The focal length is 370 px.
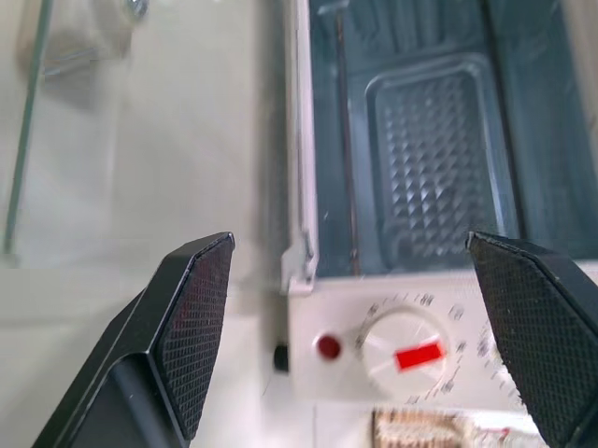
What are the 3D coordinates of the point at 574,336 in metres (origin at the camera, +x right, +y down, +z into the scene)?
(0.048, 0.019, 0.063)

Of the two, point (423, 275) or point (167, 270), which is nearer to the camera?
point (167, 270)

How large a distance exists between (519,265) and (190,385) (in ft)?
0.234

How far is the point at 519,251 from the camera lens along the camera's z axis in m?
0.079

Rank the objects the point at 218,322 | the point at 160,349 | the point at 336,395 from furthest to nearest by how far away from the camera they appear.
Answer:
the point at 336,395, the point at 218,322, the point at 160,349

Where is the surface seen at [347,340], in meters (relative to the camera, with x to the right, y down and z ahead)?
(0.027, 0.060, 0.190)

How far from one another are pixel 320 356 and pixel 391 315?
0.043m

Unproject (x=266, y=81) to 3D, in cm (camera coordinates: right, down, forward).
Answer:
(-2.1, -10.7, 27.6)

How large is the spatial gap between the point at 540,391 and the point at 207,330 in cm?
6.9

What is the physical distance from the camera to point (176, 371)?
0.213 ft

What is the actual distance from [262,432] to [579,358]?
0.201 metres

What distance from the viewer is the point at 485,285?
0.094 metres

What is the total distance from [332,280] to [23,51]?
16.1 cm

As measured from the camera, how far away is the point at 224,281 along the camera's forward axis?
94 mm

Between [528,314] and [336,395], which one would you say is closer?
[528,314]

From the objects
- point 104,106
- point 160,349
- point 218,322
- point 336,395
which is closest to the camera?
point 160,349

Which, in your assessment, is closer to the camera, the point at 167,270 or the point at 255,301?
the point at 167,270

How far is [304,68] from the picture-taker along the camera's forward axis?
0.680ft

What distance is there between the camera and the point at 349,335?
0.190m

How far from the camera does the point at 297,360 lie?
195 millimetres

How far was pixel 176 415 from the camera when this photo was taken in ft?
0.215

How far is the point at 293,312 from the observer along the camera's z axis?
7.88 inches

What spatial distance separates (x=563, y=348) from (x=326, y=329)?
136 mm
